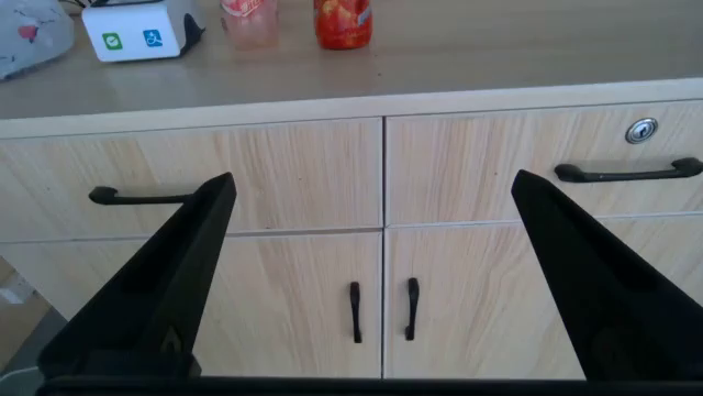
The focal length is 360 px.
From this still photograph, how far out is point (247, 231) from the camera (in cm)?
40.1

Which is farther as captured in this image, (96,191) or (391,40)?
(391,40)

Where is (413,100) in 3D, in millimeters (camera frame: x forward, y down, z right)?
(303, -82, 52)

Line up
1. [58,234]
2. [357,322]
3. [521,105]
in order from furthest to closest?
[357,322] → [58,234] → [521,105]

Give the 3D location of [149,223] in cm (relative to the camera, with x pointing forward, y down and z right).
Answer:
(39.0, 2.8, -22.0)

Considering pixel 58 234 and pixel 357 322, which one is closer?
pixel 58 234

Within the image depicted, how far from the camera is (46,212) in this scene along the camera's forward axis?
14.88 inches

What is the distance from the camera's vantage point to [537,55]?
0.362 metres

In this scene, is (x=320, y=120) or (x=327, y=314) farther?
(x=327, y=314)

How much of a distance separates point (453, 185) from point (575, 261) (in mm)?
281

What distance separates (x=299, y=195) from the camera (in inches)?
14.38

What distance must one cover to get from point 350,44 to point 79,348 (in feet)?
1.300

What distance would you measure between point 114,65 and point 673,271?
2.519 feet

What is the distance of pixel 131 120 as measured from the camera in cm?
31.2

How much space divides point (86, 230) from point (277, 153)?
9.80 inches

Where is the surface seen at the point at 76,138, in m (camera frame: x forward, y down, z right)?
(0.319, -0.054, -0.247)

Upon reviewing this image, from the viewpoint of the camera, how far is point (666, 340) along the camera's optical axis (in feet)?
0.211

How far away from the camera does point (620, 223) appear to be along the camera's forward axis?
1.388 feet

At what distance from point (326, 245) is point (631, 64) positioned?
1.139ft

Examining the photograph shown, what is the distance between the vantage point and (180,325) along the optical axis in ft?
0.258

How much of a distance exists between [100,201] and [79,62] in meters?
0.207

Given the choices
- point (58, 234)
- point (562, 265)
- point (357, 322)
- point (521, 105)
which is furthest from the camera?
point (357, 322)

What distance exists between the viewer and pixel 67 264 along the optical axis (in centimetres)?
43.7
